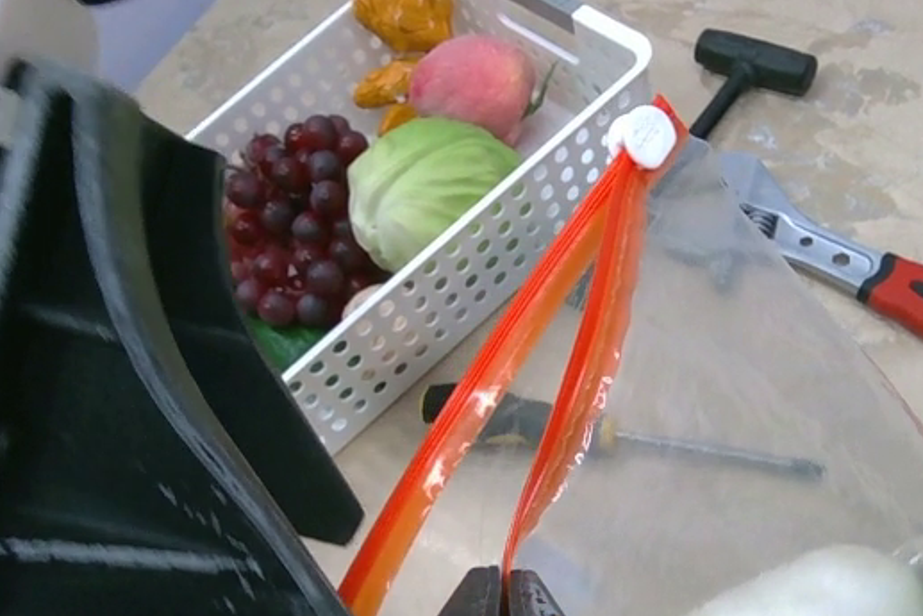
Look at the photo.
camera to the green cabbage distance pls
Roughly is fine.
40 centimeters or so.
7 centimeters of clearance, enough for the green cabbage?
No
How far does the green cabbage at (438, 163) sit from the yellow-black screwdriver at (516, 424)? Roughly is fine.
14 centimeters or so.
